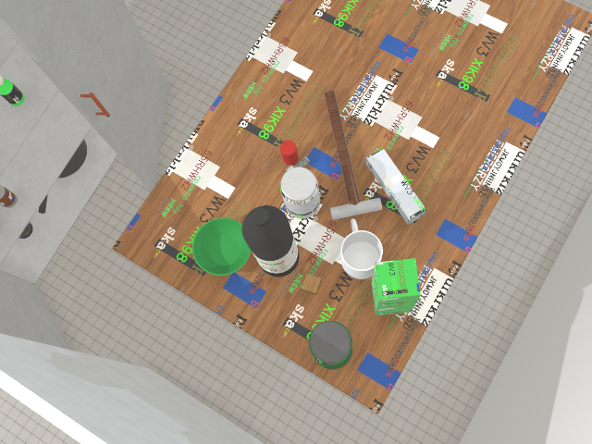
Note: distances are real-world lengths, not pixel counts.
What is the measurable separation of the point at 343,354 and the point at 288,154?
1.502 ft

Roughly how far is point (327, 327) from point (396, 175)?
38.6 centimetres

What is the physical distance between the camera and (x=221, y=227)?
1.466 m

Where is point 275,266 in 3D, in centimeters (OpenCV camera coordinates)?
(-4.2, 9.0, 134.6)

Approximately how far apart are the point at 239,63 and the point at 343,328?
1.507m

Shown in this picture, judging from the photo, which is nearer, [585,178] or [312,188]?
[312,188]

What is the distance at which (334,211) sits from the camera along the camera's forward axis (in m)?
1.447

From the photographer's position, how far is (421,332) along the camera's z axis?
138.6 cm

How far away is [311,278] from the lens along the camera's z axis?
1416mm

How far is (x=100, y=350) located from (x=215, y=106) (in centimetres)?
107.4

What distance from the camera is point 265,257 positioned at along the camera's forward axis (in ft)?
4.162

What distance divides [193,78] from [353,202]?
1.265 metres

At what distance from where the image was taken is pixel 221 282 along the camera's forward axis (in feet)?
4.757

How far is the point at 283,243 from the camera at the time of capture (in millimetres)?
1224

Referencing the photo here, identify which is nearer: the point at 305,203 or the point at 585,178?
the point at 305,203

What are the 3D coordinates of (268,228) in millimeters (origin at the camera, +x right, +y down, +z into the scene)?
(-48, 12, 1182)

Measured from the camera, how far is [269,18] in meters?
2.548

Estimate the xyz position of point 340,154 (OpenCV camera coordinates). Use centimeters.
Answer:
(9.9, -14.8, 148.5)

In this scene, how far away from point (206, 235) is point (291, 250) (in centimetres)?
23.8

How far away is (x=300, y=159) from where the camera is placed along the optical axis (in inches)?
59.63
